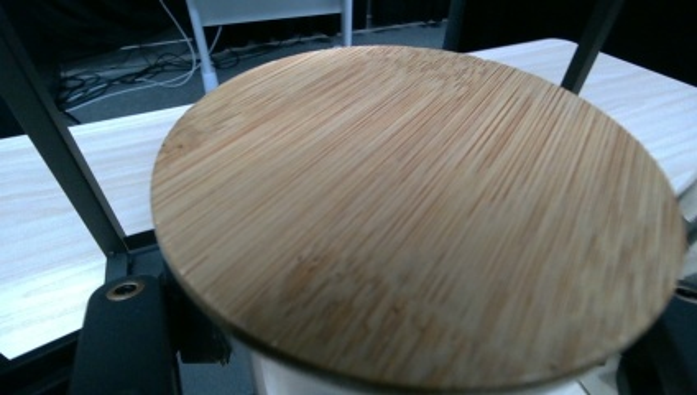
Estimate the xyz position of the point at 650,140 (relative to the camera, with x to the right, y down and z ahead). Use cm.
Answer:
(26.0, -4.9, 30.5)

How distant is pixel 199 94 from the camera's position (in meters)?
1.70

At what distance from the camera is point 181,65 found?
1.93 m

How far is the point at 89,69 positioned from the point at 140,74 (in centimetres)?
27.1

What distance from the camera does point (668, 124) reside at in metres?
0.33

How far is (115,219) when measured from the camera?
174 millimetres

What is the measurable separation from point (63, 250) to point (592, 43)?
33.9 cm

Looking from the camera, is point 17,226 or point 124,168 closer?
point 17,226

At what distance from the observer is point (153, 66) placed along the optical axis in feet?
6.27

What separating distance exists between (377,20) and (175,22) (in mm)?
1221

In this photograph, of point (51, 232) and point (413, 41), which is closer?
point (51, 232)

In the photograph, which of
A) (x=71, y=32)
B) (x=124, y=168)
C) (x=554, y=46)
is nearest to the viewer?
(x=124, y=168)

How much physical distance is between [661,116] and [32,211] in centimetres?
51.9

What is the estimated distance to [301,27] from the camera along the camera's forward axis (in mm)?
2120

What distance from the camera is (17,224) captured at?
0.22 meters

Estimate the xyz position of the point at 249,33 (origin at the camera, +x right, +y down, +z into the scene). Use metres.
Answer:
(-0.565, -0.930, 2.015)

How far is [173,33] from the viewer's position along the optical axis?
1.84 m
